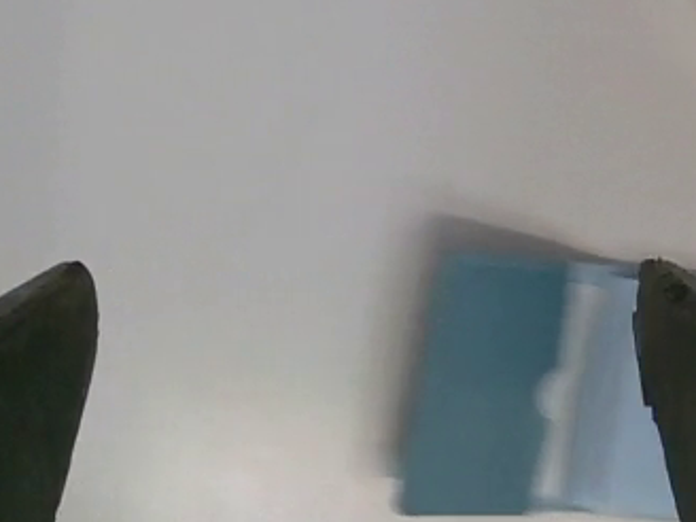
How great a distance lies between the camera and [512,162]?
0.357 metres

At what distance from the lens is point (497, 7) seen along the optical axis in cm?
34.4

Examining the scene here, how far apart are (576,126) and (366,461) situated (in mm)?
158

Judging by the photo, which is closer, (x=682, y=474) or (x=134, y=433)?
(x=682, y=474)

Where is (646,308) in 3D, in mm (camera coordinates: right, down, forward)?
(48, 8, 147)

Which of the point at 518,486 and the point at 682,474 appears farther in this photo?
the point at 518,486

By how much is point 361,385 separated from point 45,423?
244mm

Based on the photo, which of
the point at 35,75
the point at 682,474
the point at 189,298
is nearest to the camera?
the point at 682,474

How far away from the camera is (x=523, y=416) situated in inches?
14.34

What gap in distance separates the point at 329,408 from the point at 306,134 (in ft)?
0.354

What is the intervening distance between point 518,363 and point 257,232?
0.113 m

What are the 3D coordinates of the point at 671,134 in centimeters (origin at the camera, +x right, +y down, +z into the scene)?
(13.2, -5.2, 36.5)

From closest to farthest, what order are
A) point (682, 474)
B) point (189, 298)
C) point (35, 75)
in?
point (682, 474), point (35, 75), point (189, 298)

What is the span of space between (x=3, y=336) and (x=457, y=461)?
26.9 cm

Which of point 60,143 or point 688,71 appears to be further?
point 688,71

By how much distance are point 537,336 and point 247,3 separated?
0.169m

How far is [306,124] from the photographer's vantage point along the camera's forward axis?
1.122 feet

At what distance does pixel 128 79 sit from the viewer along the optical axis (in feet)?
1.079

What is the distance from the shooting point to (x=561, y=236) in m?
0.366

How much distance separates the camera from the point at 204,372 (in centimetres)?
35.5

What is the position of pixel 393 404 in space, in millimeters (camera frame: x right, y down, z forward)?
(19, 56, 369)

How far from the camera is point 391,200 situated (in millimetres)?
353

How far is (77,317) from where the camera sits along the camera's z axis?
0.460 feet
